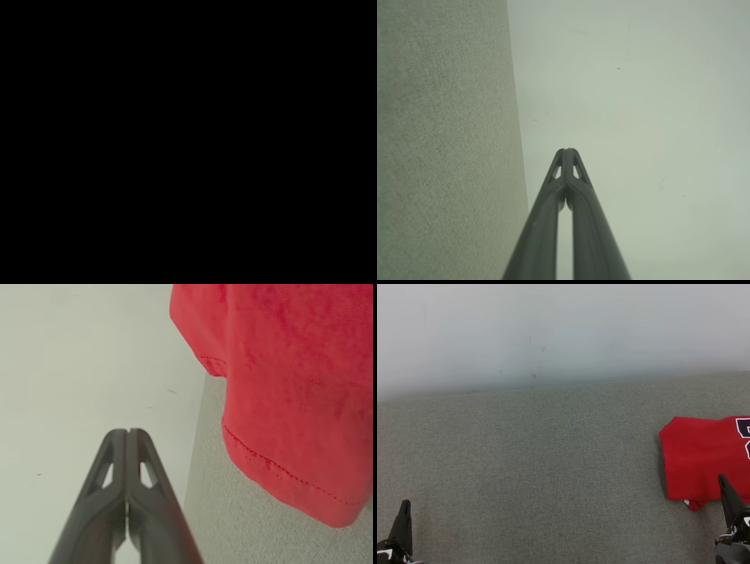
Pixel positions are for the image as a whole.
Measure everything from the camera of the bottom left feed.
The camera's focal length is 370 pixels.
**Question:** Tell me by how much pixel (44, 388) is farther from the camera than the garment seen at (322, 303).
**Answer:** 46.1 centimeters.

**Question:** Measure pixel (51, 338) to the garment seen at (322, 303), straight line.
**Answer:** 50.1 centimeters.

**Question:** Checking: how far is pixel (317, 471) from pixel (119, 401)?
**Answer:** 49.9 centimeters.

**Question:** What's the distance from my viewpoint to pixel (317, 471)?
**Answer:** 15.4 centimeters.

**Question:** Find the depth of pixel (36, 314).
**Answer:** 52.6 centimeters.

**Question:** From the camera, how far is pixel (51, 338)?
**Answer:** 54.8 centimeters.

